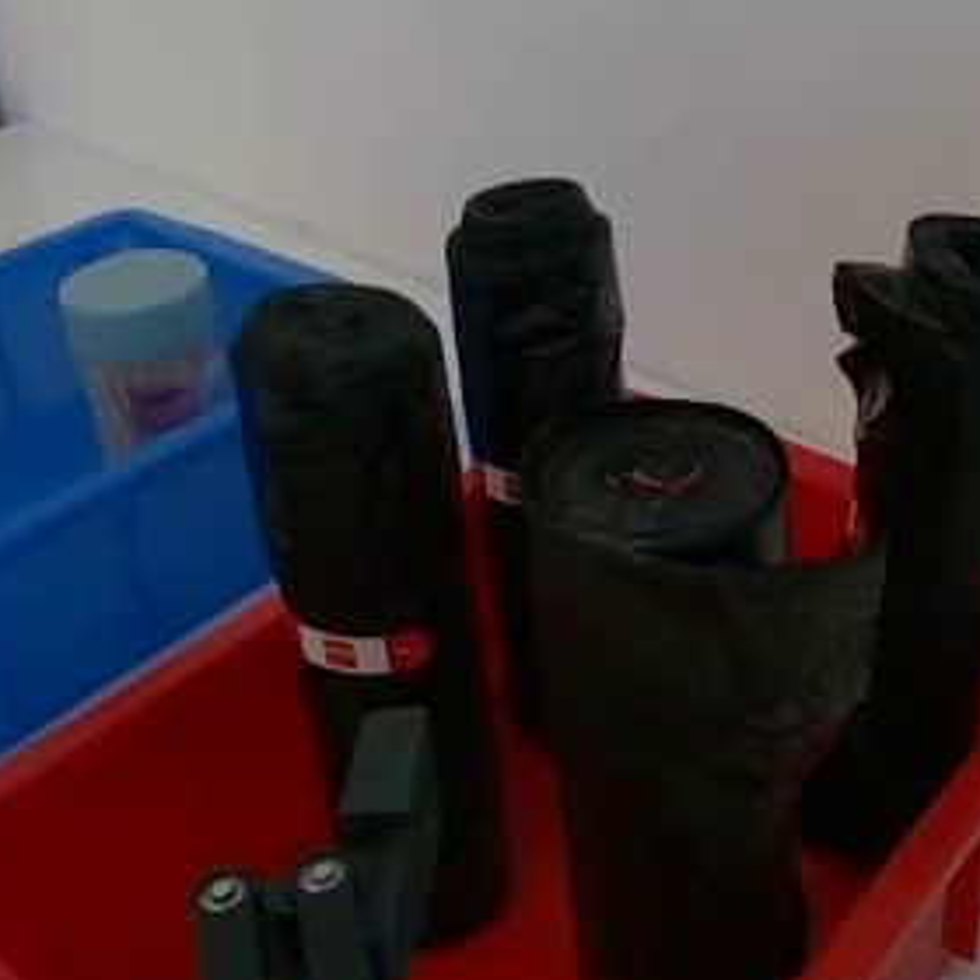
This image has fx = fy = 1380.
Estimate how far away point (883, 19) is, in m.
0.449
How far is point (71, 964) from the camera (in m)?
0.312
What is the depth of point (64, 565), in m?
0.394
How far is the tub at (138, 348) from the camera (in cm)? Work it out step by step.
True size ≈ 4.9 cm
Opposite edges: (78, 366), (220, 328)
Apparent size = √((220 − 78)² + (366 − 328)²) = 147 px
Depth = focal length × true size / apparent size = 1380 × 4.9 / 147 = 46.0 cm
